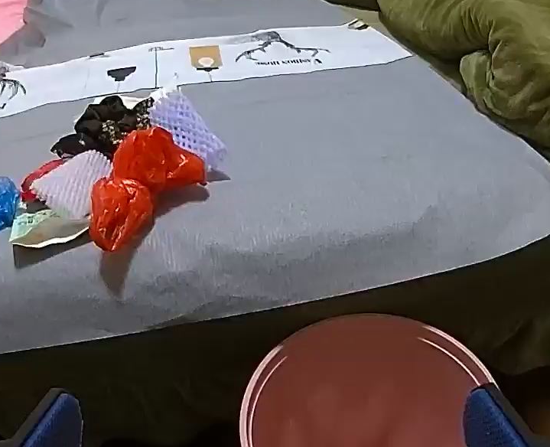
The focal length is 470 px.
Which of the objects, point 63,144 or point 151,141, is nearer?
point 151,141

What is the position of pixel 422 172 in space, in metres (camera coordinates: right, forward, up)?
(0.163, 0.502, 0.058)

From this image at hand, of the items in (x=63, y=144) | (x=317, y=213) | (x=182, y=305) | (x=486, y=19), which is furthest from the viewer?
(x=486, y=19)

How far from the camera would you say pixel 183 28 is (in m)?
1.080

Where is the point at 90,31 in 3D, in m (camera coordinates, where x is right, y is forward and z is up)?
(-0.512, 1.174, 0.548)

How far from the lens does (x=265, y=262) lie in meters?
0.424

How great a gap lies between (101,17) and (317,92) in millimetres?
903

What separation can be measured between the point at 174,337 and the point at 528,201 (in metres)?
0.395

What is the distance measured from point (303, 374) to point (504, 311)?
0.873 feet

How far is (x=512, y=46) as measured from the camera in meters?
0.512

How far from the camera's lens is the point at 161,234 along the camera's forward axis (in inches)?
17.05

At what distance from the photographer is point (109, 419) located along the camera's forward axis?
20.22 inches

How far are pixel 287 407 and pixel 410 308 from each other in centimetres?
17.0

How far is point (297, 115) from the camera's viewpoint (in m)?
0.648

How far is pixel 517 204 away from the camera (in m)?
0.459

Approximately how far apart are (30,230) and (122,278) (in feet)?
0.380

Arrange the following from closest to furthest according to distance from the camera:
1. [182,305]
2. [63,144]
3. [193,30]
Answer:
[182,305] < [63,144] < [193,30]

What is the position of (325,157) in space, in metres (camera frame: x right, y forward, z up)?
(0.059, 0.543, 0.077)

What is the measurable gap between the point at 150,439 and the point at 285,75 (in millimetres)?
612

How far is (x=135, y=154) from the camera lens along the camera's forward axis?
0.435 m

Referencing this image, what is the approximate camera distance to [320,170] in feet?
1.701

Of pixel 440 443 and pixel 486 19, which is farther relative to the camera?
pixel 486 19

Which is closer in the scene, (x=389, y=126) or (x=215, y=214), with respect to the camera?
(x=215, y=214)
